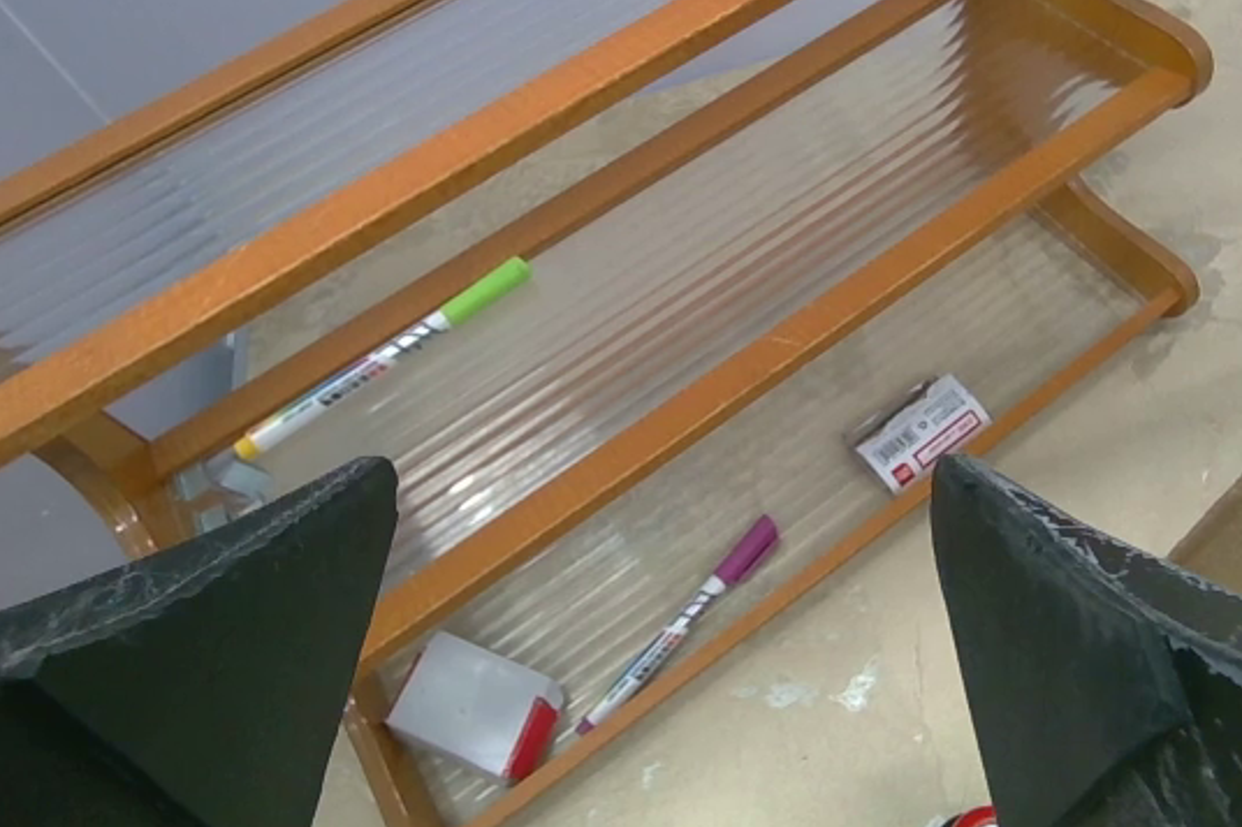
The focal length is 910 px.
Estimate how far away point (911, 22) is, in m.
0.47
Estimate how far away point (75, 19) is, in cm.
54.7
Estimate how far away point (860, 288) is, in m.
0.37
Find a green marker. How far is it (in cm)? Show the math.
Position in the image: (510, 274)
Edge pixels: (237, 454), (527, 264)
Size in pixels = √((527 − 237)² + (454 − 264)²) = 347 px
Actual size ≈ 14.3 cm
Depth = focal length × actual size / size in pixels = 910 × 14.3 / 347 = 37.5 cm
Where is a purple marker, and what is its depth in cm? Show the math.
Position in the image: (758, 540)
Edge pixels: (578, 731), (775, 525)
Size in pixels = √((775 − 578)² + (731 − 525)²) = 285 px
Actual size ≈ 14.0 cm
Depth = focal length × actual size / size in pixels = 910 × 14.0 / 285 = 44.7 cm
